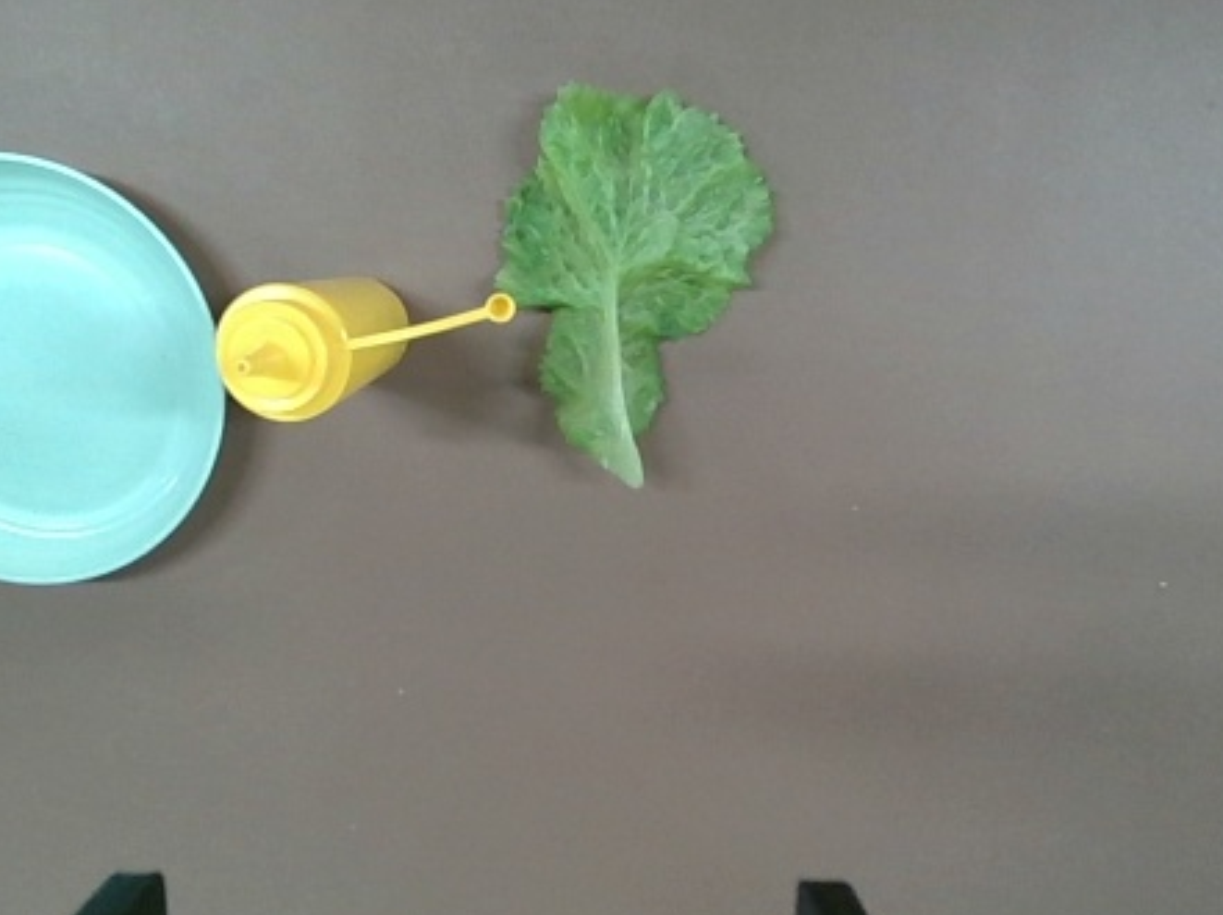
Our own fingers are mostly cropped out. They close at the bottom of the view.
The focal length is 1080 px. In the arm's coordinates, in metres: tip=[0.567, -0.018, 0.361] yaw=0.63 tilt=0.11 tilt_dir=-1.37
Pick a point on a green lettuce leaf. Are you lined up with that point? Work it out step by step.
Green lettuce leaf: at (628, 250)
Spot straight below the gripper: (565, 478)
Gap right in the picture ~ 0.029 m
Gap up in the picture ~ 0.106 m
Picture right, in the arm's axes = (cos(yaw), sin(yaw)) = (cos(0.63), sin(0.63)) = (0.808, 0.589)
Picture up, in the arm's axes = (-sin(yaw), cos(yaw)) = (-0.589, 0.808)
Move = gap right * picture right + gap up * picture up = 0.029 * (0.808, 0.589) + 0.106 * (-0.589, 0.808) = (-0.039, 0.103) m
Target = tip + move = (0.567, -0.018) + (-0.039, 0.103) = (0.528, 0.085) m
Distance to move = sqrt((-0.039)**2 + 0.103**2) = 0.110 m
Lined up (within 0.02 m)? 0.110 >= 0.02, so no
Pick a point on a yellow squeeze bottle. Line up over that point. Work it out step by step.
Yellow squeeze bottle: at (306, 350)
Spot straight below the gripper: (565, 478)
Gap right in the picture ~ -0.081 m
Gap up in the picture ~ 0.072 m
Picture right, in the arm's axes = (cos(yaw), sin(yaw)) = (cos(0.63), sin(0.63)) = (0.808, 0.589)
Picture up, in the arm's axes = (-sin(yaw), cos(yaw)) = (-0.589, 0.808)
Move = gap right * picture right + gap up * picture up = -0.081 * (0.808, 0.589) + 0.072 * (-0.589, 0.808) = (-0.108, 0.010) m
Target = tip + move = (0.567, -0.018) + (-0.108, 0.010) = (0.459, -0.008) m
Distance to move = sqrt((-0.108)**2 + 0.010**2) = 0.108 m
Already lined up (within 0.02 m)? 0.108 >= 0.02, so no
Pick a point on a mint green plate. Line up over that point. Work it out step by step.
Mint green plate: at (9, 367)
Spot straight below the gripper: (565, 478)
Gap right in the picture ~ -0.266 m
Gap up in the picture ~ 0.056 m
Picture right, in the arm's axes = (cos(yaw), sin(yaw)) = (cos(0.63), sin(0.63)) = (0.808, 0.589)
Picture up, in the arm's axes = (-sin(yaw), cos(yaw)) = (-0.589, 0.808)
Move = gap right * picture right + gap up * picture up = -0.266 * (0.808, 0.589) + 0.056 * (-0.589, 0.808) = (-0.248, -0.111) m
Target = tip + move = (0.567, -0.018) + (-0.248, -0.111) = (0.319, -0.129) m
Distance to move = sqrt((-0.248)**2 + (-0.111)**2) = 0.272 m
Already lined up (within 0.02 m)? 0.272 >= 0.02, so no
